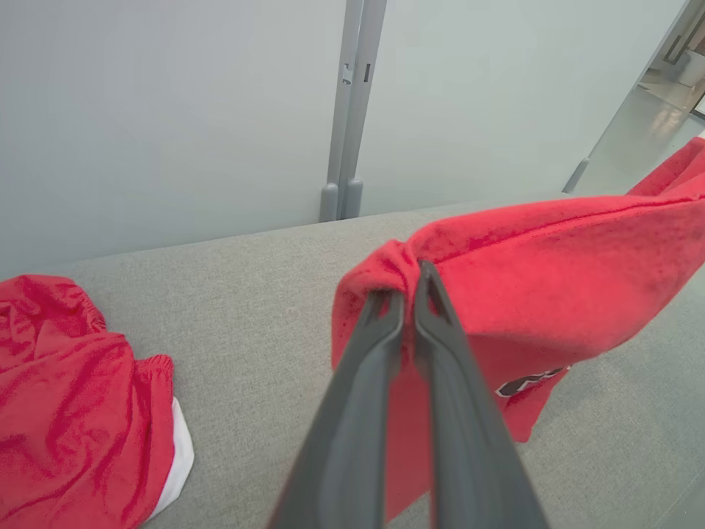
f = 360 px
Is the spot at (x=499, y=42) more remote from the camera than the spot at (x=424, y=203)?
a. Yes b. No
b
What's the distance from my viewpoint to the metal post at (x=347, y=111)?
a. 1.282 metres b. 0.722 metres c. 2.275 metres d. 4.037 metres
b
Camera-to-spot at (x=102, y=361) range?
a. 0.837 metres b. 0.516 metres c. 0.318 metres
c
